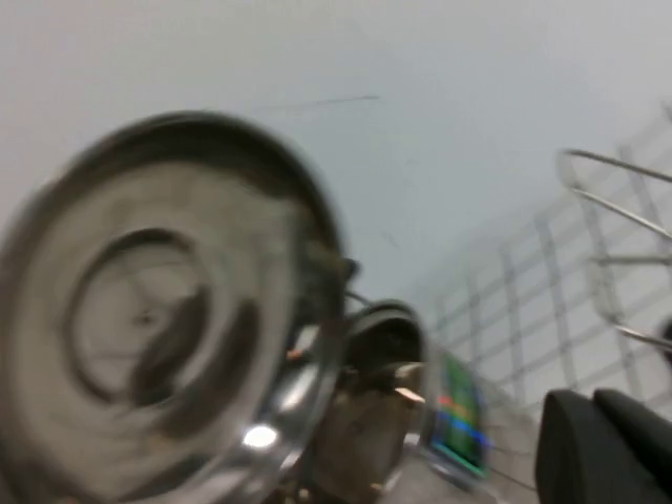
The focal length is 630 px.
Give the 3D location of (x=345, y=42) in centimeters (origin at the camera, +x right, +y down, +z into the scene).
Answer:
(1.5, -17.0, 49.8)

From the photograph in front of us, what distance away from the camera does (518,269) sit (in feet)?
1.729

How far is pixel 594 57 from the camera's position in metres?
0.502

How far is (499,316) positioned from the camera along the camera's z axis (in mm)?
512

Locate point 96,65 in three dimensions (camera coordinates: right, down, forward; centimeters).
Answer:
(-18.8, -15.8, 51.9)

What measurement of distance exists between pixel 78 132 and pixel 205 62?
139 millimetres

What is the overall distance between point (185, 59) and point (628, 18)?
345 mm

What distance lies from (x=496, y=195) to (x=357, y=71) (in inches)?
6.94

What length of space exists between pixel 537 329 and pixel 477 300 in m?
0.082

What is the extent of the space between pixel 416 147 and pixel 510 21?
4.95 inches

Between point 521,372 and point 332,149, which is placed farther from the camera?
point 332,149

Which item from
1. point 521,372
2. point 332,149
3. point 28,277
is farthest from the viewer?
point 332,149

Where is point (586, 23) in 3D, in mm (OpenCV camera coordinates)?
(197, -180, 486)

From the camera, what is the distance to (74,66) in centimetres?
52.1

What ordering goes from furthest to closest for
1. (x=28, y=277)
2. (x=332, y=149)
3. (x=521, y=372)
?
(x=332, y=149)
(x=521, y=372)
(x=28, y=277)

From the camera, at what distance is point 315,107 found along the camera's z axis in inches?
21.12

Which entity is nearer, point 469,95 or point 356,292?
point 469,95

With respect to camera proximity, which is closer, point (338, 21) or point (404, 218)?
point (338, 21)

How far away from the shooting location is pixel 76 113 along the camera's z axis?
549 millimetres

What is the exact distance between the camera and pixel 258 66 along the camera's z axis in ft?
1.686

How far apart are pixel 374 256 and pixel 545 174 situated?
0.178m

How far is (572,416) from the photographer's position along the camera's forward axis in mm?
100

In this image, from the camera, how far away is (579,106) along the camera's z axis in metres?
0.529
